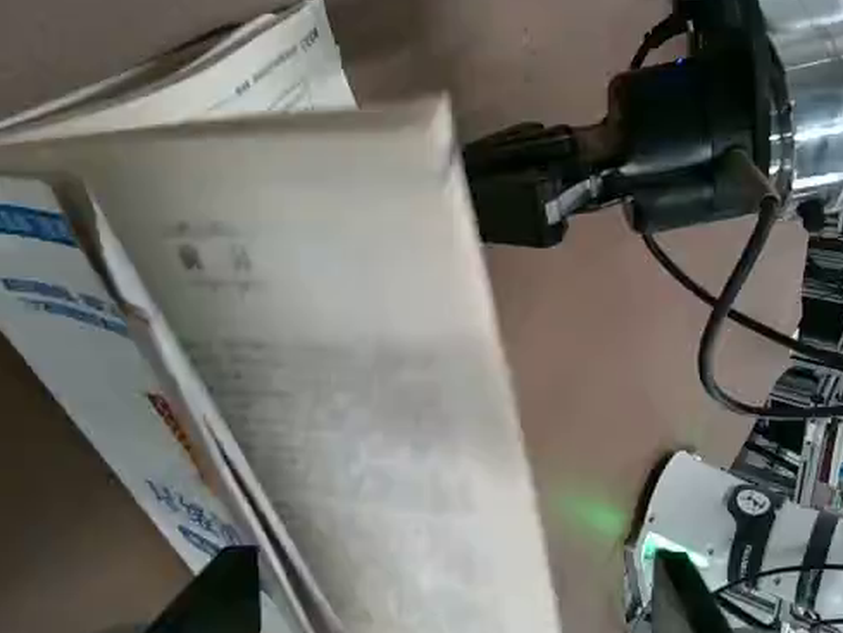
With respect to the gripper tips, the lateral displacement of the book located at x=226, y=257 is 0.044 m to the left.
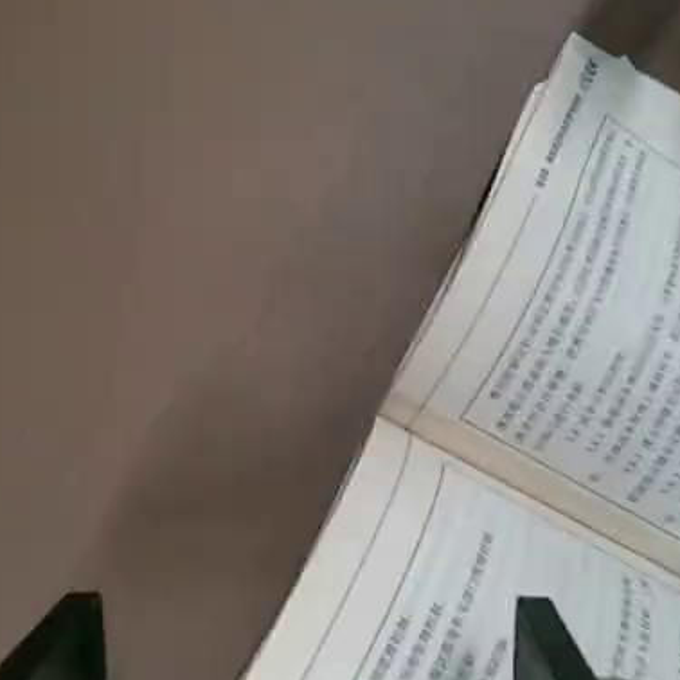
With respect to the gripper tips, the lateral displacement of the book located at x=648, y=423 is 0.098 m to the right.
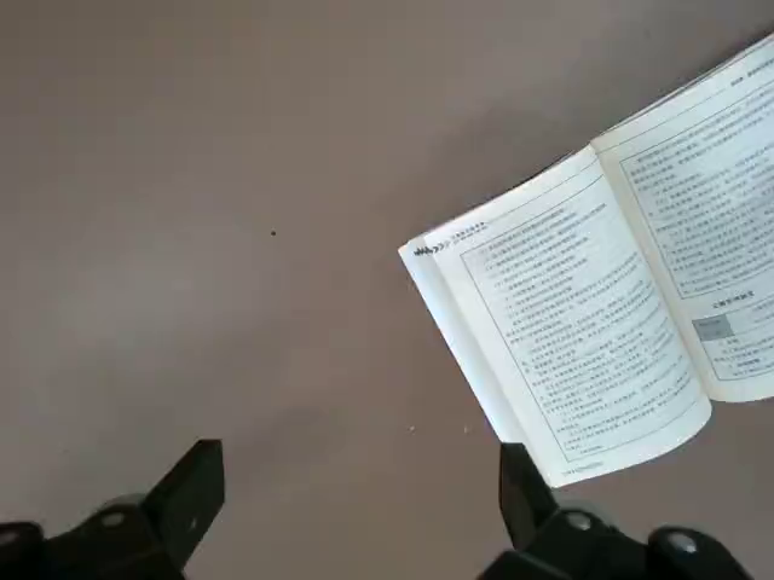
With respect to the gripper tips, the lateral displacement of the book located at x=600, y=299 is 0.158 m to the right.
